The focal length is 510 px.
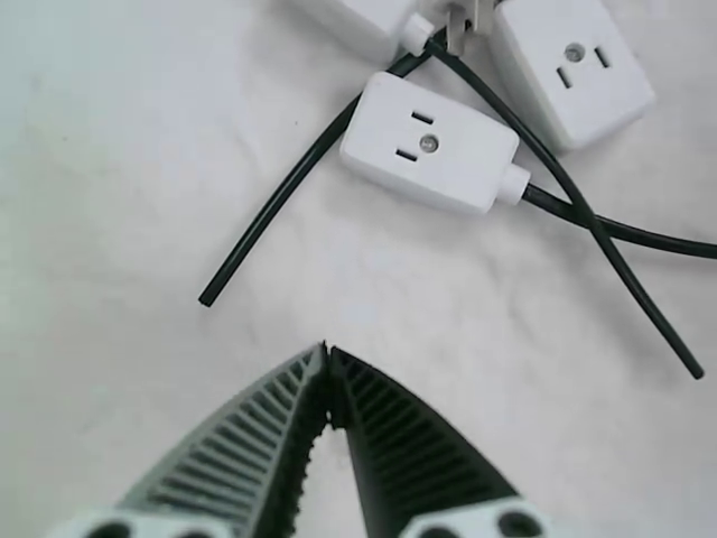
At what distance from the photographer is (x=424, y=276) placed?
0.16m

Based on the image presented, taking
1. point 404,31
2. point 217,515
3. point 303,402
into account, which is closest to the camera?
point 217,515

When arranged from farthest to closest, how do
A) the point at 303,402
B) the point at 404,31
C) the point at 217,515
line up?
1. the point at 404,31
2. the point at 303,402
3. the point at 217,515

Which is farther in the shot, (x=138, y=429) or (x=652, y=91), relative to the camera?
(x=138, y=429)

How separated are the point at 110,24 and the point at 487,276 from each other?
14.3cm

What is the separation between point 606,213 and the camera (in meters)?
0.15

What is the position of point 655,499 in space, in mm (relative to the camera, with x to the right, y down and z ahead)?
(96, 73, 158)

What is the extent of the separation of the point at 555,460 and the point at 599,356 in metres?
0.04

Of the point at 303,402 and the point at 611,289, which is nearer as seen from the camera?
the point at 303,402

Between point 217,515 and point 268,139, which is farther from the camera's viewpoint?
point 268,139

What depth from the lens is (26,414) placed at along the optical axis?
0.580ft

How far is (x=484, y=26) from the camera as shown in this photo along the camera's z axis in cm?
14.6

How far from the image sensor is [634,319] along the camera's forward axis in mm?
154

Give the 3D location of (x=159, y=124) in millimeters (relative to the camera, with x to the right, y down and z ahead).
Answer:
(-60, -44, 164)

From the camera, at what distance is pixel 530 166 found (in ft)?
0.50

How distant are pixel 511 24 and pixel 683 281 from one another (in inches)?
3.55

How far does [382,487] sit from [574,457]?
0.315 ft

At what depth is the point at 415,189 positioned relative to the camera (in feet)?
0.48

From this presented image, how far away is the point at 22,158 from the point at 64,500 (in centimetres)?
11.8

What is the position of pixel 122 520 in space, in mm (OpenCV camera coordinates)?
(-33, 38, 76)

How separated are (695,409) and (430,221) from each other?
0.10m

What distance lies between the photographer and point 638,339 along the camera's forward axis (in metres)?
0.15

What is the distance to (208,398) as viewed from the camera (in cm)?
16.9
